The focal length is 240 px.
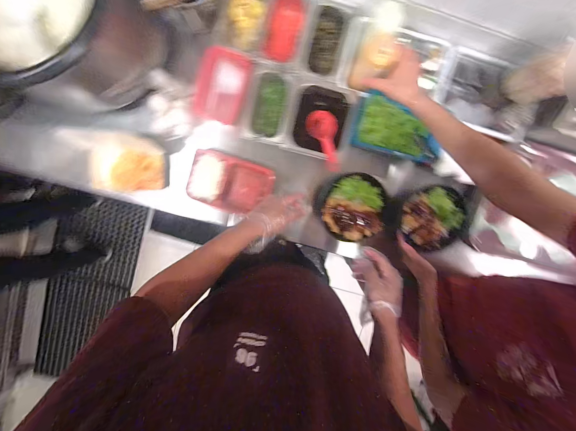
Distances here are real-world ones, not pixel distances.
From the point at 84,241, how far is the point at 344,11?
1.810 m

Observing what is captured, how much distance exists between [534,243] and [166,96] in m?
1.086

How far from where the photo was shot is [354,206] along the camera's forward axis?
24.87 inches

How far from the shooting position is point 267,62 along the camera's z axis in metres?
0.583

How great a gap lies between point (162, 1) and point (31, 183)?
1.436m

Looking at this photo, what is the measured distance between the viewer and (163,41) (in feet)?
1.933

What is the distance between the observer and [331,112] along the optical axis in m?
0.618

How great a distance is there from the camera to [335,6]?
22.43 inches

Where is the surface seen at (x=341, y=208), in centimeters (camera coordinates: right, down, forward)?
(14.2, -1.8, 63.9)

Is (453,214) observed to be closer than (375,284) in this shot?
No

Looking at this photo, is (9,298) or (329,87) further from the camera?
(9,298)

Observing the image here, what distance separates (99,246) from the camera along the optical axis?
155.3 cm

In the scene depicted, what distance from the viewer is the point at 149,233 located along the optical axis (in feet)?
5.180

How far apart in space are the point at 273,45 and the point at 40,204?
1.570 meters

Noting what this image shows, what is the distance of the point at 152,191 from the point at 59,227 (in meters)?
1.255

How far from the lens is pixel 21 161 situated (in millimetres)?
667

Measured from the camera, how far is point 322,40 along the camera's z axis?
60.3 cm

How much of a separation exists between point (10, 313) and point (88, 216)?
778 millimetres

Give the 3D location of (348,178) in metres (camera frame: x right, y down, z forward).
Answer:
(0.158, -0.096, 0.631)

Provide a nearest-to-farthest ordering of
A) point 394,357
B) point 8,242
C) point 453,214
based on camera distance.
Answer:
point 394,357, point 453,214, point 8,242

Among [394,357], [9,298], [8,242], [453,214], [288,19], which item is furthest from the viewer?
[9,298]

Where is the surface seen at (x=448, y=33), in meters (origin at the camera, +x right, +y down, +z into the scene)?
(0.378, -0.429, 0.570)

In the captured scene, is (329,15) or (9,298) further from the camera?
(9,298)
